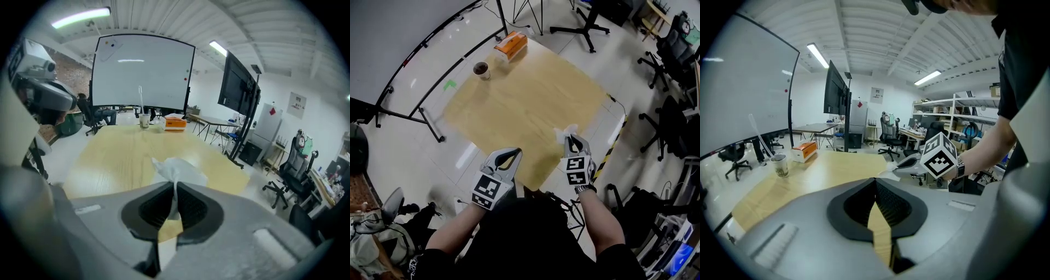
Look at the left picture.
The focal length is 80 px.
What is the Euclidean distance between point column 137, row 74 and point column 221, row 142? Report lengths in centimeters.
They're about 270.3 centimeters apart.
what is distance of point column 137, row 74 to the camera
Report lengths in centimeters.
About 71.9 centimeters.
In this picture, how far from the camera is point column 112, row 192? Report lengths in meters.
0.148 meters from the camera.
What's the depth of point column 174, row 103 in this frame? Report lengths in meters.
The camera is 1.003 meters from point column 174, row 103.
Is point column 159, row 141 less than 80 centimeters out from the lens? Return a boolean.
true
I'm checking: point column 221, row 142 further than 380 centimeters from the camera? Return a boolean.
false
